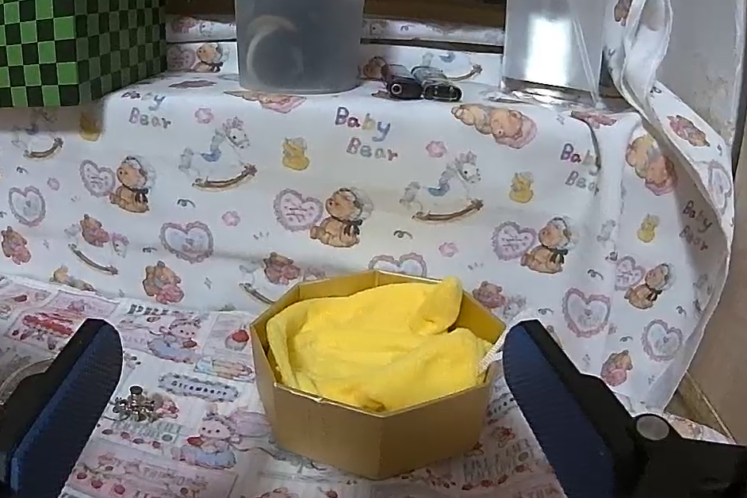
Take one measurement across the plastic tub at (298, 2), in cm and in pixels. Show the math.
True size ≈ 8.0 cm
Edges: (234, 6), (363, 6)
Apparent size = 363 - 234 = 129 px
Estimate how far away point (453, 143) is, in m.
0.26
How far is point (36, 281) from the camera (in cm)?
33.4
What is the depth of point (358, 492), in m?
0.18
